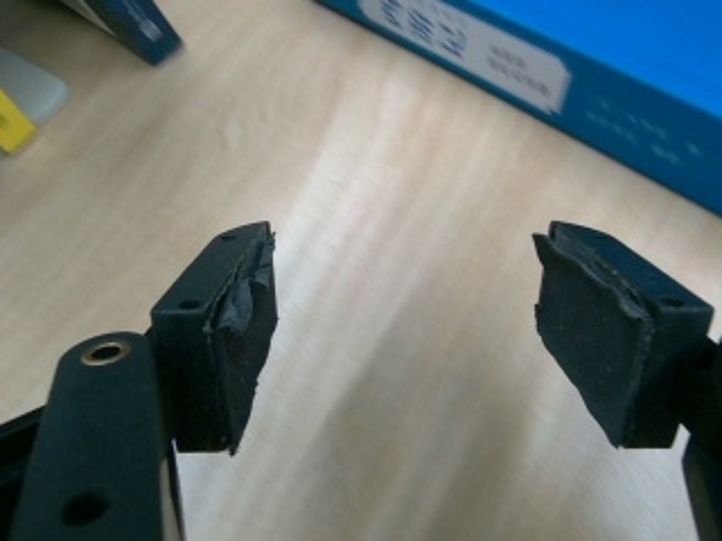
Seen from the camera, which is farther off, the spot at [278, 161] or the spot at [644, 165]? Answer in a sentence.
Comparing the spot at [278, 161] with the spot at [644, 165], the object at greater depth is the spot at [278, 161].

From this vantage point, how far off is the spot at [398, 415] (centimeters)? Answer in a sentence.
The spot at [398, 415] sits 12.1 cm from the camera.

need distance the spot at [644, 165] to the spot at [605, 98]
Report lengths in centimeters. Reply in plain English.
Straight-line distance, the spot at [644, 165] to the spot at [605, 98]: 2.4 cm.

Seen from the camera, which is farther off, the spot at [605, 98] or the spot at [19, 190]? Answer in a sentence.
Of the pair the spot at [605, 98] and the spot at [19, 190], the one farther out is the spot at [19, 190].

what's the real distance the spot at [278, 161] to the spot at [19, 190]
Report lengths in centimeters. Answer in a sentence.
A string stretched from the spot at [278, 161] to the spot at [19, 190] would measure 9.4 cm.

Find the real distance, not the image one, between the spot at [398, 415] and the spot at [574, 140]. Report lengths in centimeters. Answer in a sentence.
As the crow flies, the spot at [398, 415] to the spot at [574, 140] is 10.1 cm.

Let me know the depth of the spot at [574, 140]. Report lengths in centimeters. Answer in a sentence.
The spot at [574, 140] is at a depth of 15.2 cm.

